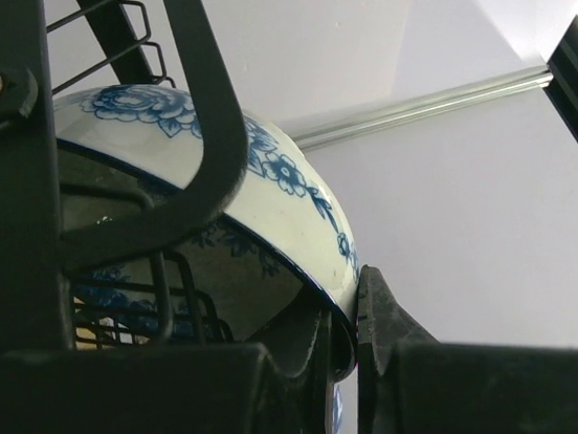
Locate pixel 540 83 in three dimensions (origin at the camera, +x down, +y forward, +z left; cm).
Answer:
(-26.5, 83.7, -49.8)

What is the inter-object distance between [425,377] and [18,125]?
0.075 metres

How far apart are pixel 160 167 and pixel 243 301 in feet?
0.302

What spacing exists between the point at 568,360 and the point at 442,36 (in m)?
0.764

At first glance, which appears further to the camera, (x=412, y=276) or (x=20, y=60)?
(x=412, y=276)

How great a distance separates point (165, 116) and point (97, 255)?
4.8 centimetres

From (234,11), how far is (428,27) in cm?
30.1

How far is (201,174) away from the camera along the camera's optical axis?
0.251 ft

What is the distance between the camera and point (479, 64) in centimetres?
78.2

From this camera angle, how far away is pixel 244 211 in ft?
0.325

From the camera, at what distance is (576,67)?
6.356 feet

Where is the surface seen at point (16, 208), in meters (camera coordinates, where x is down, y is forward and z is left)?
(-0.001, 0.072, 0.039)

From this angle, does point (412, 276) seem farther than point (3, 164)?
Yes

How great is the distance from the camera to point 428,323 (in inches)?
27.46

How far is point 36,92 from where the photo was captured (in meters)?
0.081

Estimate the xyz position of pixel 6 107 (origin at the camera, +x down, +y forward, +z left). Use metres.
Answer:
(-0.017, 0.077, 0.044)

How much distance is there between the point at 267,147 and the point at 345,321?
0.159 feet

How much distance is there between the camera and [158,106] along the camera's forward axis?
11.3 centimetres

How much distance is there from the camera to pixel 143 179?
0.096m

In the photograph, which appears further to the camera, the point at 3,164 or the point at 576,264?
the point at 576,264

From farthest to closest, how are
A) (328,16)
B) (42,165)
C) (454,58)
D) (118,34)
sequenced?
(454,58) → (328,16) → (118,34) → (42,165)

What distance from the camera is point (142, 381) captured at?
34mm

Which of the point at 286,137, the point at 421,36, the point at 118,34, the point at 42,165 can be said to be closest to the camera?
the point at 42,165
